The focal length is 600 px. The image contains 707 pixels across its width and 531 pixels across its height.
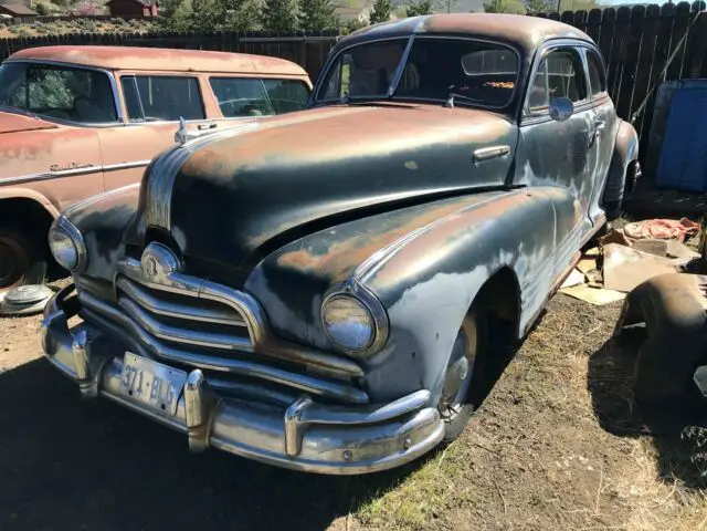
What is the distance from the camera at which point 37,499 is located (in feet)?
8.11

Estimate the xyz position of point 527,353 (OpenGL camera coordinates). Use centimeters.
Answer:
(103, -52, -357)

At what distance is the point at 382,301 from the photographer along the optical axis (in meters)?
1.97

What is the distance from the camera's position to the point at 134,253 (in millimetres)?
2670

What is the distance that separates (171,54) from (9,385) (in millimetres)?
3417

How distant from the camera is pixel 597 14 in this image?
7496 millimetres

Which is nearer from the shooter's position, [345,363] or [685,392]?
[345,363]

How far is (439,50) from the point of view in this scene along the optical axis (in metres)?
3.51

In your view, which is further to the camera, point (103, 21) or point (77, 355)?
point (103, 21)

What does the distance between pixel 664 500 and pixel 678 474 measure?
0.20m

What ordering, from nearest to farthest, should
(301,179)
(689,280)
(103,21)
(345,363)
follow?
1. (345,363)
2. (301,179)
3. (689,280)
4. (103,21)

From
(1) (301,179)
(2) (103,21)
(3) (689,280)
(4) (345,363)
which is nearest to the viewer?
(4) (345,363)

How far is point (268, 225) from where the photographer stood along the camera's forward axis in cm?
234

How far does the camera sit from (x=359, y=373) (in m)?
2.03

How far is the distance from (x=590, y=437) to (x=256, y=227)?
1838 millimetres

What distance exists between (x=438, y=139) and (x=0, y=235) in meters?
3.45

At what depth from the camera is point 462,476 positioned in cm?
257

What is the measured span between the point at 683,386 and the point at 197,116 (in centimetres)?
457

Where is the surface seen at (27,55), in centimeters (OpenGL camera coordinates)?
(-284, 182, -523)

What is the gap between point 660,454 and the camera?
270 centimetres

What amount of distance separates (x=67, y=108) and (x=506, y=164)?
12.3 feet

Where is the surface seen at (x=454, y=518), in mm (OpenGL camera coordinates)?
(397, -991, -2357)

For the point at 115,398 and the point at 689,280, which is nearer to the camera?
the point at 115,398
